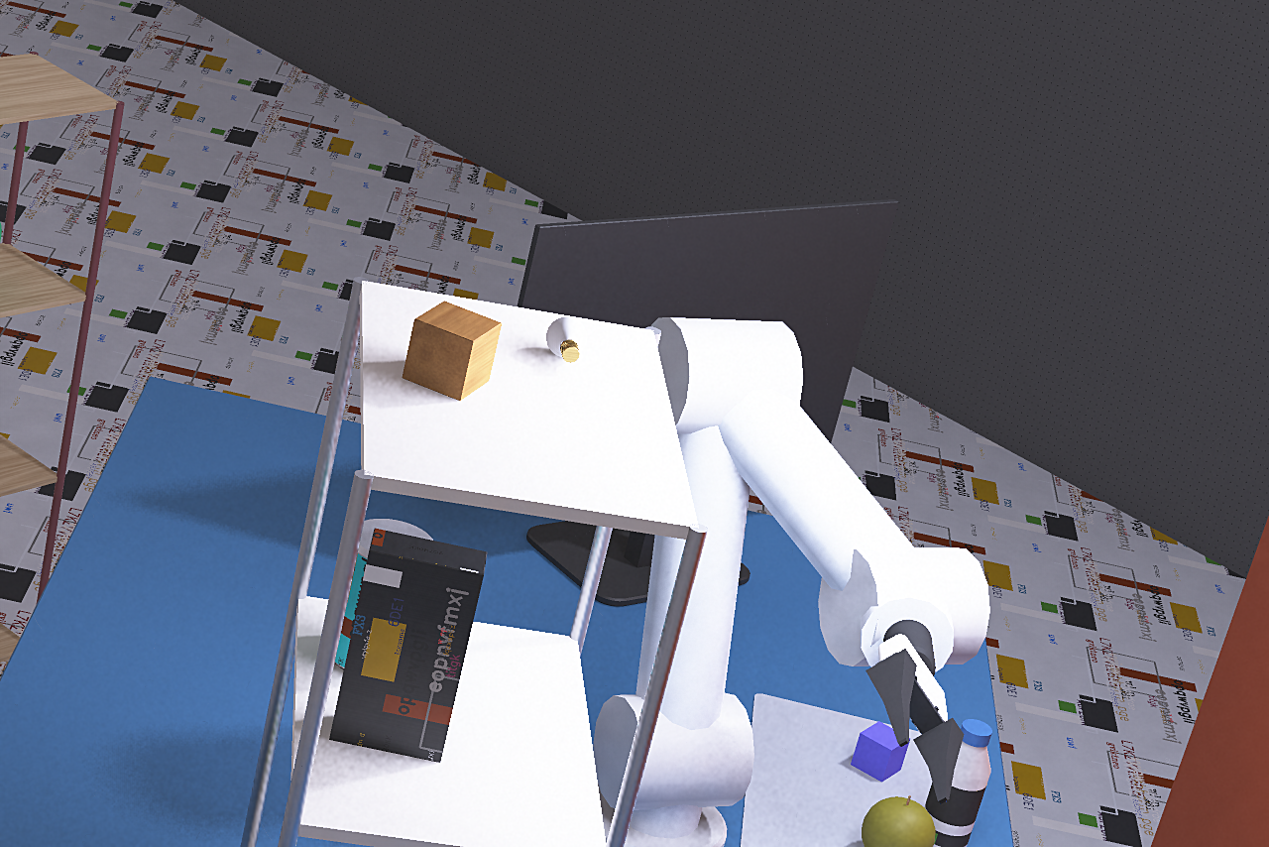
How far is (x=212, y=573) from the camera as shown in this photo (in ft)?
9.91

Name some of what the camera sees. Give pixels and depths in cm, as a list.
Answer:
- block (451,350): 211.9 cm
- bulb (566,338): 222.1 cm

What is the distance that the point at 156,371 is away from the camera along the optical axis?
508.5 centimetres

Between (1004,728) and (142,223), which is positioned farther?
(142,223)

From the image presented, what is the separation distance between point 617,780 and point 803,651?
1.734 feet

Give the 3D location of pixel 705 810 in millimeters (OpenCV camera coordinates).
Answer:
(67, 368, 2755)

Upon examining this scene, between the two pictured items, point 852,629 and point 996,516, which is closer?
point 852,629

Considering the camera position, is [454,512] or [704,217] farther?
[454,512]

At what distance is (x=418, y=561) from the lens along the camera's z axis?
2.15 metres

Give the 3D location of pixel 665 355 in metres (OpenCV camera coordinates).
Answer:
(0.028, -0.061, 2.604)

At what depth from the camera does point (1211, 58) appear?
5.17 metres

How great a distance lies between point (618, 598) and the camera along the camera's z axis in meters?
3.15

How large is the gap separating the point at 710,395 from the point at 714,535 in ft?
0.44

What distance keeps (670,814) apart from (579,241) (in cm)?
62.5

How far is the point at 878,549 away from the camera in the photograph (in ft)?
8.42

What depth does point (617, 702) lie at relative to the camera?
8.793ft

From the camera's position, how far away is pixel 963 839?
2.83m

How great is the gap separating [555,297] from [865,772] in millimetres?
580
